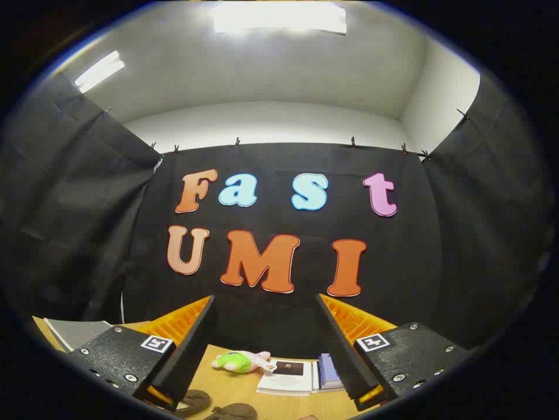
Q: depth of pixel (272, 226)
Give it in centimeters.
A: Close to 92.7 centimeters.
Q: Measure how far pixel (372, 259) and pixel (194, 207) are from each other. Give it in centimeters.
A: About 101.3 centimeters, straight-line.
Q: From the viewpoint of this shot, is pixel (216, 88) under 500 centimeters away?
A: Yes.
